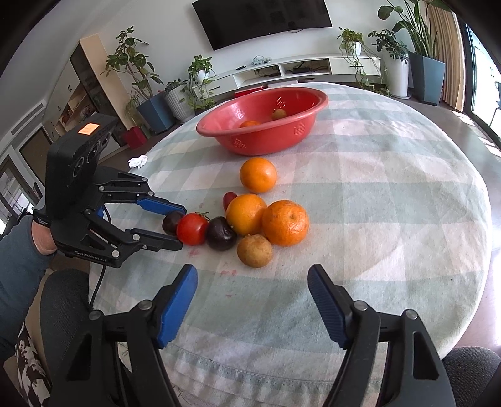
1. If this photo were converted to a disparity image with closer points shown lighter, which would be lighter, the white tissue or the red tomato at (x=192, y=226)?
the red tomato
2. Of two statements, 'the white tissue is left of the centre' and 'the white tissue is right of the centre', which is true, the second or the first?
the first
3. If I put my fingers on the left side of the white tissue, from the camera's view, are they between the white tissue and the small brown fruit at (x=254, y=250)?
no
